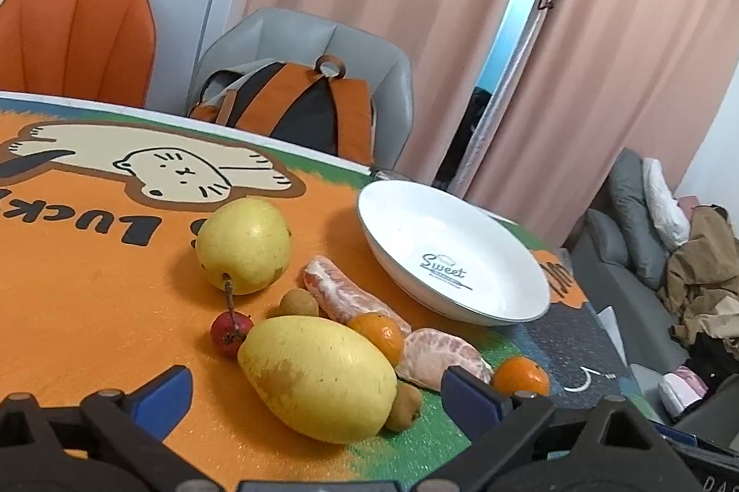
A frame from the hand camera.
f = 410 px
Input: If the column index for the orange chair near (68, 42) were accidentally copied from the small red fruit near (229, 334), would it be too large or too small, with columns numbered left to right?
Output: Too large
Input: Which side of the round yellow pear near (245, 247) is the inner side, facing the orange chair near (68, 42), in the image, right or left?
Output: Left
